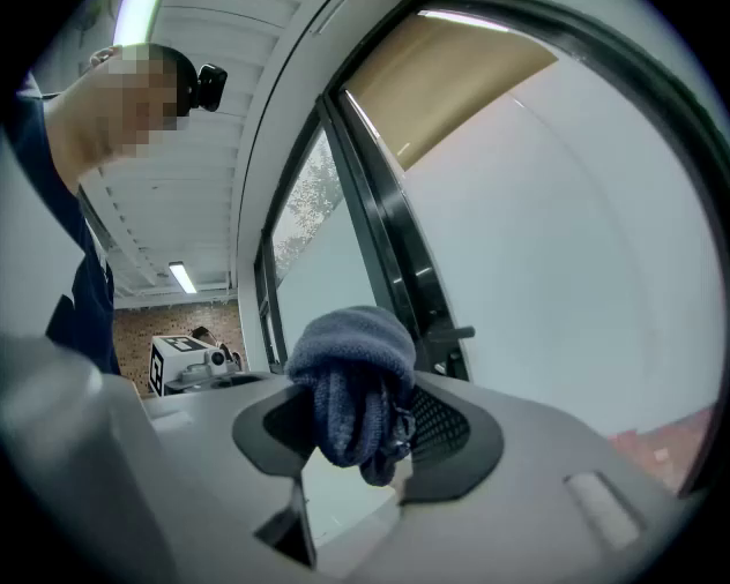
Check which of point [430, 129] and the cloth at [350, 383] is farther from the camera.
point [430, 129]

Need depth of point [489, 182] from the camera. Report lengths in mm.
298 mm

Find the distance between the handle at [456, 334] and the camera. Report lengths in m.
0.34 m

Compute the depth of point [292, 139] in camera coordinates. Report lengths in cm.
104 cm

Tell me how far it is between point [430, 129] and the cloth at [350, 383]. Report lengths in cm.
60 cm

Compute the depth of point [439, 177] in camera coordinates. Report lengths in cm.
38 cm

